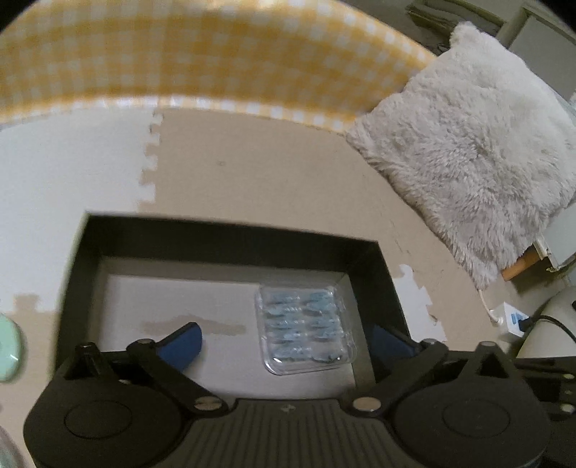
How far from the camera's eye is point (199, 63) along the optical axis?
0.268 meters

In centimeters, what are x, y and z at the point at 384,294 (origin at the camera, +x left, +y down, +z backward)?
(-6.9, 2.3, -18.2)

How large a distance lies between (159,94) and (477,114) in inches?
17.99

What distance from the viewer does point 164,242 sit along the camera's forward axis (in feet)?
0.508

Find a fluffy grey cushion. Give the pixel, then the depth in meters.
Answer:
(468, 143), 0.287 meters

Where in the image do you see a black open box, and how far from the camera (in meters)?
(230, 234), 0.161 meters

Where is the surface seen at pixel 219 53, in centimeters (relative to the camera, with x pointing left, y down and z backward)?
(8.7, -26.7, -26.1)

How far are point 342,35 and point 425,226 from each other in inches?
12.21

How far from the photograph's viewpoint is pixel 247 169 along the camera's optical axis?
29.3 cm

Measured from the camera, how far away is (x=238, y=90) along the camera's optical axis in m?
0.334

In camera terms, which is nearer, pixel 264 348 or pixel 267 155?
pixel 264 348

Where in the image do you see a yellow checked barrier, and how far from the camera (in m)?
[215, 64], 0.278 m

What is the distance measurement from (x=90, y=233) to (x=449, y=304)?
376 mm

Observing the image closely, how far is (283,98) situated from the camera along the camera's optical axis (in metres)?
0.365

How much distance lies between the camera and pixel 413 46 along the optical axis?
29.4cm

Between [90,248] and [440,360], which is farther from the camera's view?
[90,248]

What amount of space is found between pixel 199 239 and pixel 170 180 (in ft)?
0.416

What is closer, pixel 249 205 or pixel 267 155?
pixel 249 205

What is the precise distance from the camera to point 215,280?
0.197 metres

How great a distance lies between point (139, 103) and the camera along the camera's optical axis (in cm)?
29.3
